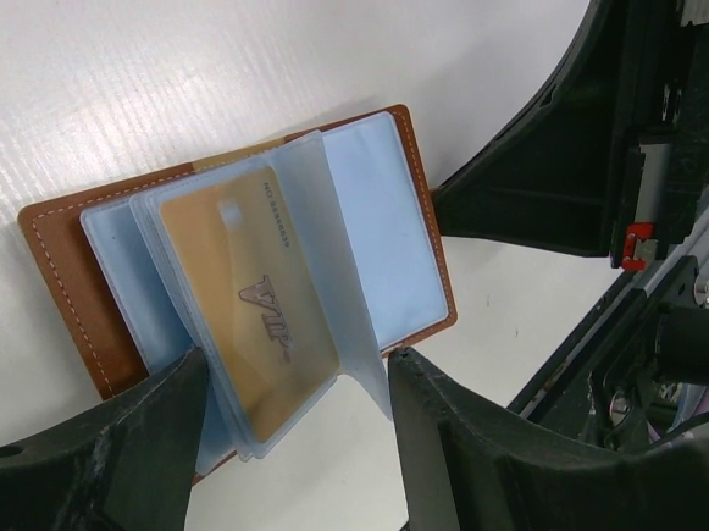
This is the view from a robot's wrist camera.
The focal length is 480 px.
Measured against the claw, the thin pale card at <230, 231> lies left.
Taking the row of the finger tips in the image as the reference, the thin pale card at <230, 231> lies above it.
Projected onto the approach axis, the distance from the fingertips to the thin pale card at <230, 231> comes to 3.4 cm.
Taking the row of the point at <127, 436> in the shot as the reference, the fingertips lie above it.
